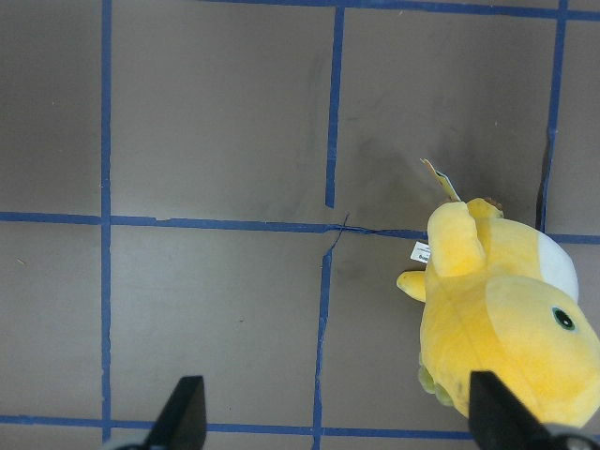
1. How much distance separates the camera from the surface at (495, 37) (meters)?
0.452 m
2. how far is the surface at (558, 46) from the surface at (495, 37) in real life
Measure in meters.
0.067 m
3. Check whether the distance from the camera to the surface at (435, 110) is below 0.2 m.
no
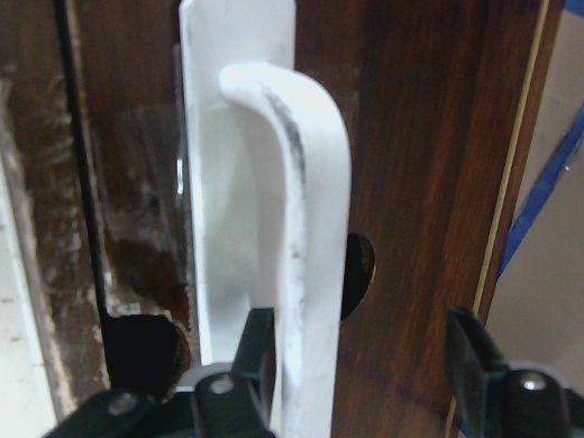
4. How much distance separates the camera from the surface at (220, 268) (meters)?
0.140 m
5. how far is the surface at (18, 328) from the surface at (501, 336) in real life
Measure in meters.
0.232 m
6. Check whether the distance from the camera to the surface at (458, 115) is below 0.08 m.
no
